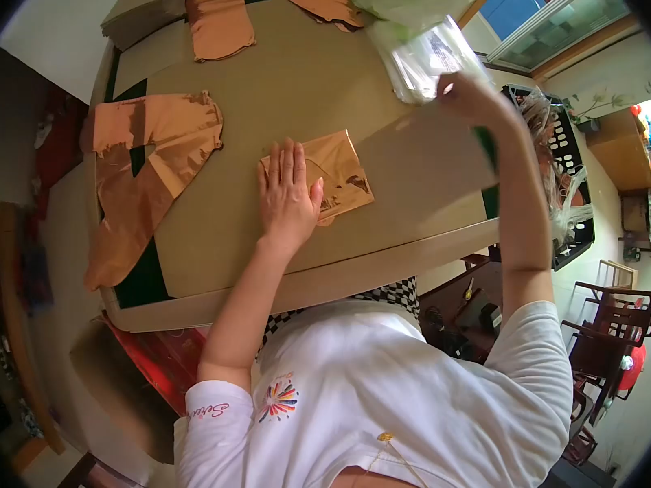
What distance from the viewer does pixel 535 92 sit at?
34.3 centimetres

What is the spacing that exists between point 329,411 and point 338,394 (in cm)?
2.6

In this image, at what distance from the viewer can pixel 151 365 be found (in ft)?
1.288

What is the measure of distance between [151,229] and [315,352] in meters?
0.331

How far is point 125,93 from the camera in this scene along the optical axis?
0.326m

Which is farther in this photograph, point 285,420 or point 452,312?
point 452,312

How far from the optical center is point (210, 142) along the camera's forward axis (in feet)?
1.141

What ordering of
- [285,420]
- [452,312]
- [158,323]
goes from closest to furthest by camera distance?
[285,420] → [158,323] → [452,312]

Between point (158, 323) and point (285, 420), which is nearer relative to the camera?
point (285, 420)

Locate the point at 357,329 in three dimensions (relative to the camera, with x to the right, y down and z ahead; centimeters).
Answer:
(5.0, 13.3, 37.0)

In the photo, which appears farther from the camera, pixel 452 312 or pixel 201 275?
pixel 452 312

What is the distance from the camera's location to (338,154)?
14.41 inches

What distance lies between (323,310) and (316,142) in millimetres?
312

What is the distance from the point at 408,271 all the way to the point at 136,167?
1.810 ft

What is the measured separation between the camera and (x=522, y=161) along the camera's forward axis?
0.682 ft

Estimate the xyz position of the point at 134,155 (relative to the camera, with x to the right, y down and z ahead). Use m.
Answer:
(-0.350, -0.162, 0.337)

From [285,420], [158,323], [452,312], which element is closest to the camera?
[285,420]

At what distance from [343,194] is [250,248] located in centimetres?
16.2

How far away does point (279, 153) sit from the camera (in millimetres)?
361

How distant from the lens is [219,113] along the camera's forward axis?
1.145ft

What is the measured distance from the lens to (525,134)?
202 mm

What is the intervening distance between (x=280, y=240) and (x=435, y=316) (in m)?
0.644

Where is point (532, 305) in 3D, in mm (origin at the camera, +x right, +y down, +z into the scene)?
(231, 69, 203)
